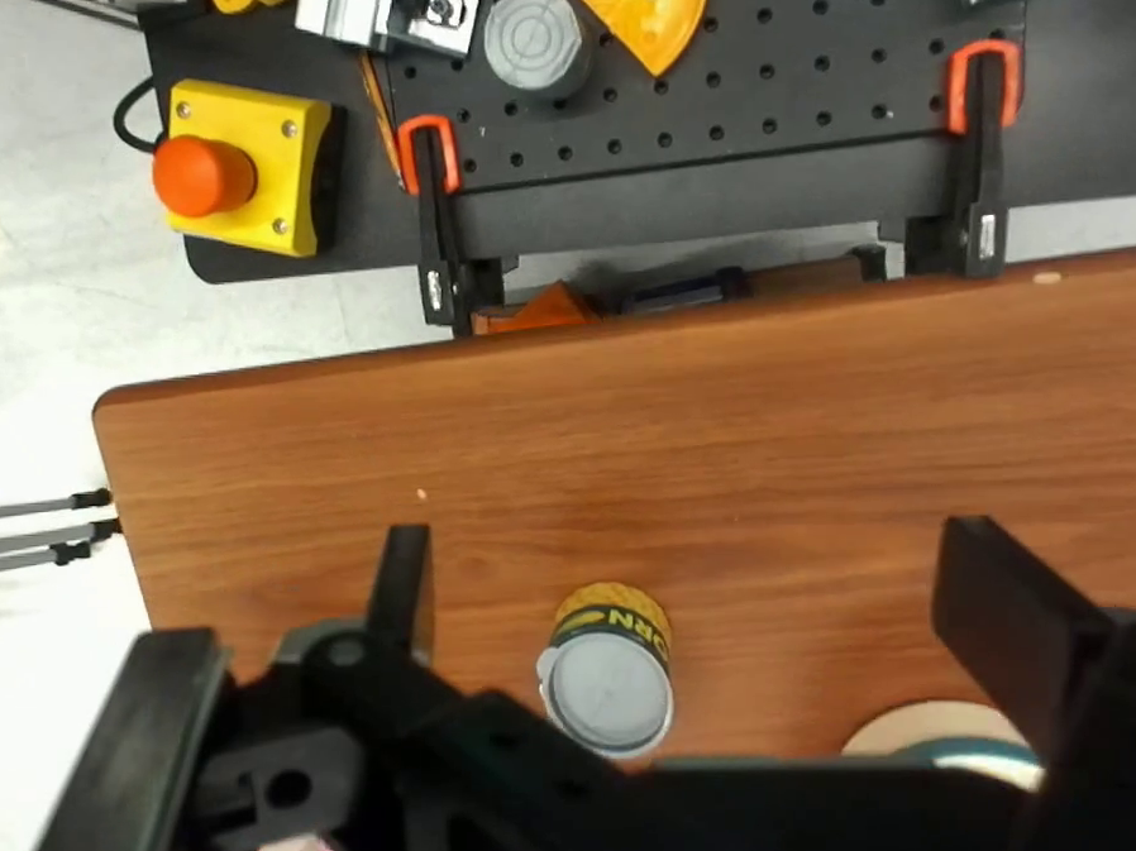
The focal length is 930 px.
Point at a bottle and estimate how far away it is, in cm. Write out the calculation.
Position in the image: (612, 613)
Edges: (537, 675), (670, 666)
Apparent size = √((670 - 537)² + (675 - 666)²) = 133 px
True size ≈ 6.7 cm
Distance = focal length × true size / apparent size = 930 × 6.7 / 133 = 46.8 cm
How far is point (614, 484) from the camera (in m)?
0.486
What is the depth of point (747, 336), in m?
0.454
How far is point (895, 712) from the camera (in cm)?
48.3
